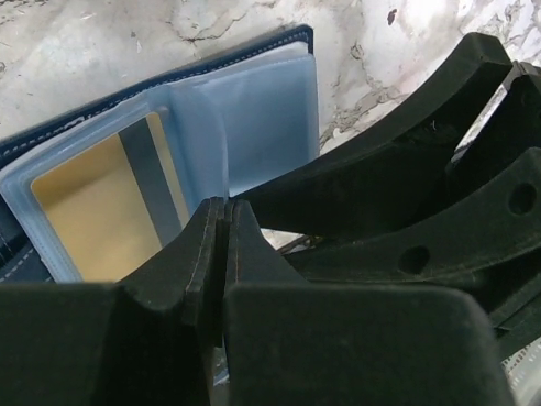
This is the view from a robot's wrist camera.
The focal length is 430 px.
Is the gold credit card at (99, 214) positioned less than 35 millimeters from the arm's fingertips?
Nope

